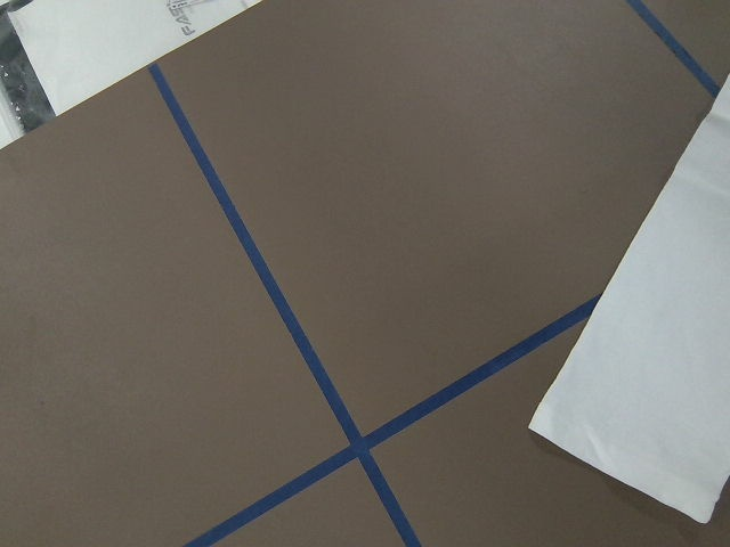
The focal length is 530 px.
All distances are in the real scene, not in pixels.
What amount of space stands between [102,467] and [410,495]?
23.7 cm

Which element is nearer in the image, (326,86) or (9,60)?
(326,86)

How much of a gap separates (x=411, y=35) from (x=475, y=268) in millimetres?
223

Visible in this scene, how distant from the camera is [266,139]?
0.47 meters

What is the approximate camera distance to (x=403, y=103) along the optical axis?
46.2 cm

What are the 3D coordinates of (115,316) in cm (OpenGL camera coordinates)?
(-20.6, -3.3, -43.8)

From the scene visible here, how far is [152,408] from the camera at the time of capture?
41.6 cm

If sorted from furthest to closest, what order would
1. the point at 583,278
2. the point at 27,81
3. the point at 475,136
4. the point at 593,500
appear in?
the point at 27,81, the point at 475,136, the point at 583,278, the point at 593,500

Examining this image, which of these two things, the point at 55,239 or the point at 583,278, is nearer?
the point at 583,278

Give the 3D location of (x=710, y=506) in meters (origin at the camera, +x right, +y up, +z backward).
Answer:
(0.237, -0.158, -0.362)

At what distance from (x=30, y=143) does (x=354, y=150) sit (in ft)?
0.99

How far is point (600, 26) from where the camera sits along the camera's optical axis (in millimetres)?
463

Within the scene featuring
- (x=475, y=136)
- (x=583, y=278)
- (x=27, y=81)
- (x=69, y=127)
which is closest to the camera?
(x=583, y=278)

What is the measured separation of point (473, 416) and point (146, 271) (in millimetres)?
290

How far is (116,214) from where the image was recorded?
46.1cm

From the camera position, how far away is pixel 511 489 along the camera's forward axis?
379mm

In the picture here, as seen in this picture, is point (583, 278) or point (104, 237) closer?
point (583, 278)

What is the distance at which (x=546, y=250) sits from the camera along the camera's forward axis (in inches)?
16.49

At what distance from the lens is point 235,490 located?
39.6cm

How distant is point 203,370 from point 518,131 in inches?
12.76

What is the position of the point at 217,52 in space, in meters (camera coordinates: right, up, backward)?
(-0.138, 0.208, -0.493)

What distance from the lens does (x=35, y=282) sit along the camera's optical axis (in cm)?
45.2

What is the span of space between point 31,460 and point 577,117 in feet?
1.71
